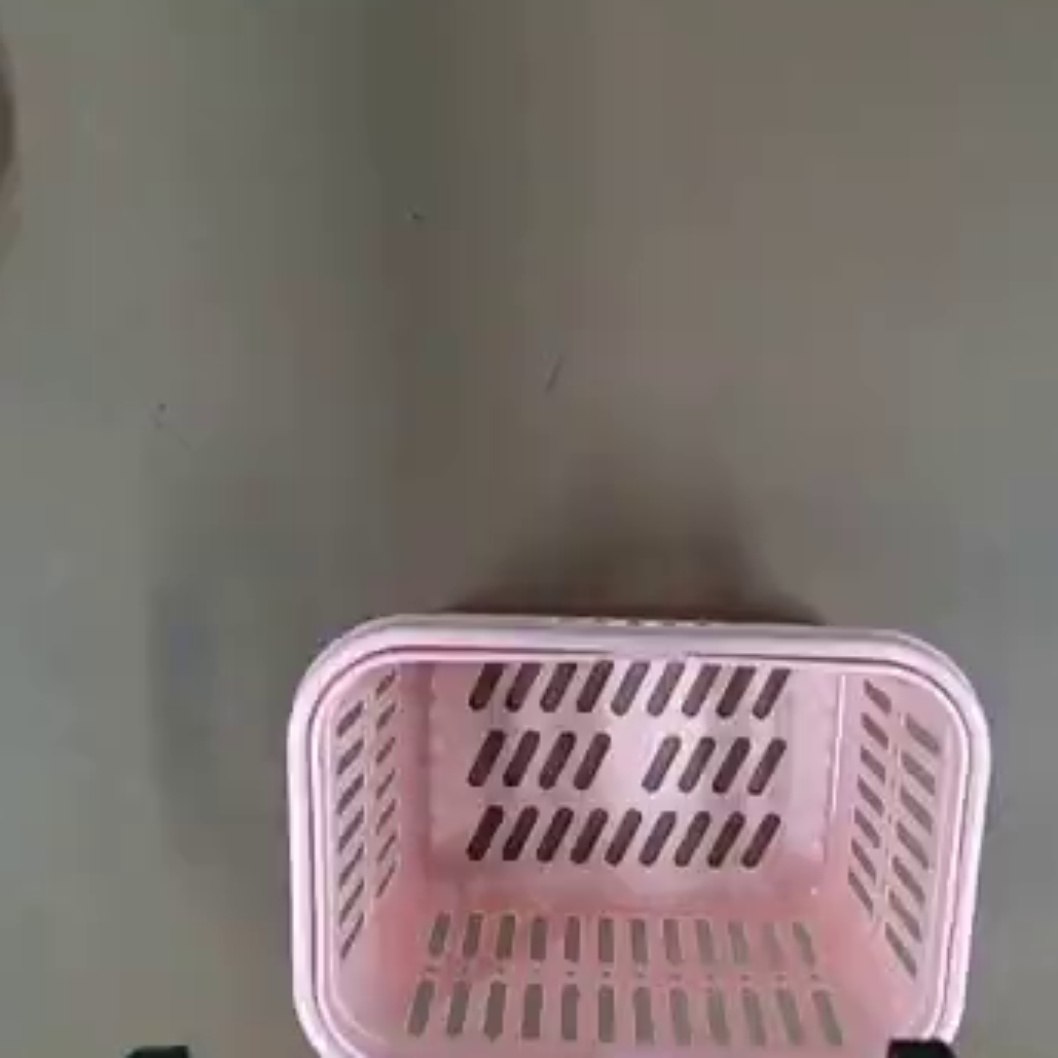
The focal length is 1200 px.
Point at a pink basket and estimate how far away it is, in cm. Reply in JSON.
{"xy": [618, 859], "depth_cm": 63.5}
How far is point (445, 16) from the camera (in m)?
0.551
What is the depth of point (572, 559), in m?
0.603
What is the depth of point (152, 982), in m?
0.648
